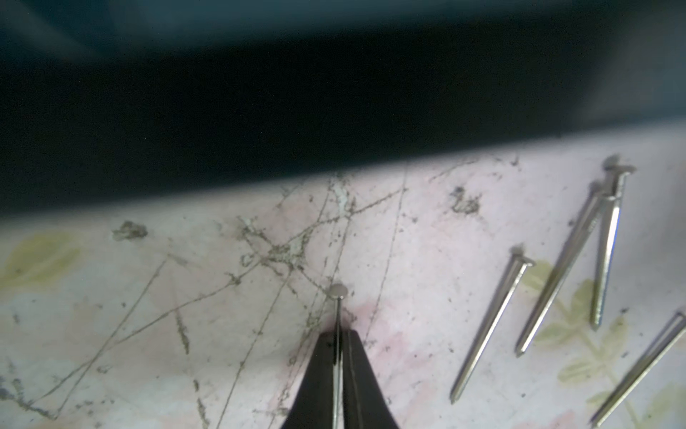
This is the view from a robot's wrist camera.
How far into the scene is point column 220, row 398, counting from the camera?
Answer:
About 98 mm.
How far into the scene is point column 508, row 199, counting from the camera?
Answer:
About 88 mm.
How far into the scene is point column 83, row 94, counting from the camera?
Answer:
About 63 mm.
